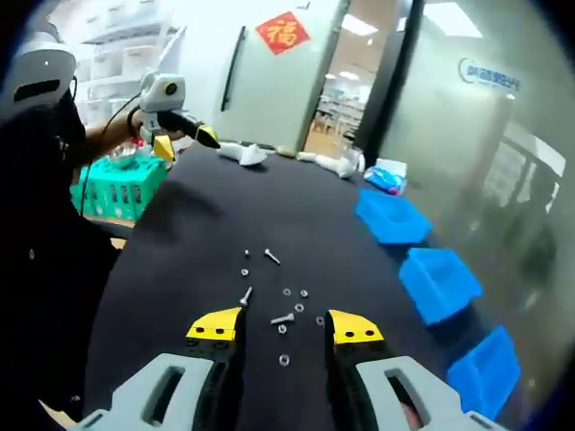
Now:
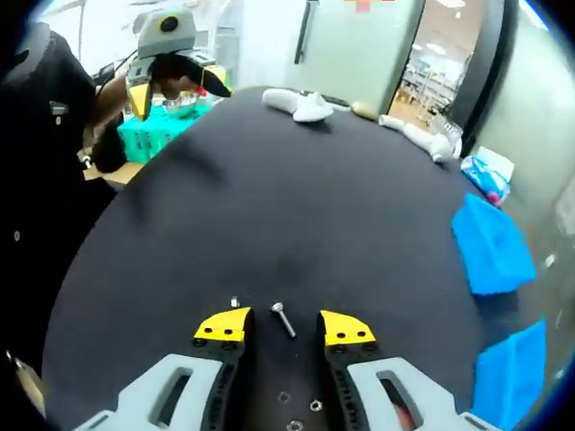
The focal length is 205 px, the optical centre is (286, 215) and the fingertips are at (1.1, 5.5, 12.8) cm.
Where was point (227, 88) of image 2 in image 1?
[217, 143]
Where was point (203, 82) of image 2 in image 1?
[197, 137]
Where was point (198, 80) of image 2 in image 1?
[192, 135]
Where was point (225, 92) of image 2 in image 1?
[216, 145]
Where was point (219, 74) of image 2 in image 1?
[210, 132]
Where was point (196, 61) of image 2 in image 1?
[188, 120]
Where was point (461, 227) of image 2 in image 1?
[361, 211]
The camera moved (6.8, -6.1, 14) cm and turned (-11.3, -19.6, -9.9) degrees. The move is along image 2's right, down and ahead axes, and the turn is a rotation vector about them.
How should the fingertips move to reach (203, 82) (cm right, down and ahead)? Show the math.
In image 1: (197, 137)
Lens distortion: large, but it has little effect on this depth
Corrected for the turn = (197, 137) rotated by (11.3, 19.6, 9.9) degrees = (285, 85)
Parallax in x = 285 − 203 = 82 px
Pixels from centre = 285 − 286 = -1 px
Depth = (focal length × move right − pixels from centre × move ahead) ÷ parallax = (205 × 6.8 − (-1) × 14) ÷ 82 = (1394 − (-14)) ÷ 82 = 1408 ÷ 82 = 17.2 cm
Right of the camera ≈ -9.0 cm
Down from the camera ≈ -14.4 cm
Offset = (right, down, depth) − fingertips = (-9.0, -14.4, 17.2) − (1.1, 5.5, 12.8) = (-10.1, -19.9, 4.4) cm
Between the fingers? no
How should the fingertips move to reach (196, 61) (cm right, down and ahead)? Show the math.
In image 1: (188, 120)
Lens distortion: too large to triangulate
Estimated depth ≈ 16.9 cm
Right of the camera ≈ -10.6 cm
Down from the camera ≈ -18.0 cm
Offset = (right, down, depth) − fingertips = (-10.6, -18.0, 16.9) − (1.1, 5.5, 12.8) = (-11.7, -23.5, 4.1) cm
Between the fingers? no
